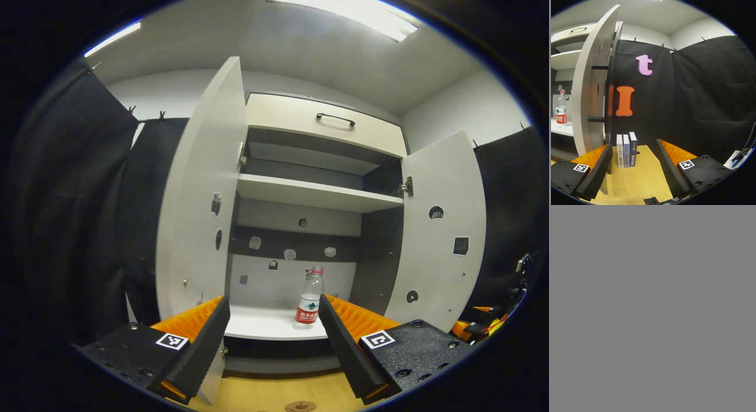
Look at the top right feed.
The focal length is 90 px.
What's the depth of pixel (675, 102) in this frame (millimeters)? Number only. 986
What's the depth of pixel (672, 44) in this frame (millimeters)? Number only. 1203
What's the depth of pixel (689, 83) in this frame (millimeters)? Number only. 877
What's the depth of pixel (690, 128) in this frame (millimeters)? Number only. 832
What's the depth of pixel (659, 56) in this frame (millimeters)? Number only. 932
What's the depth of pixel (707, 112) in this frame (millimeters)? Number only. 730
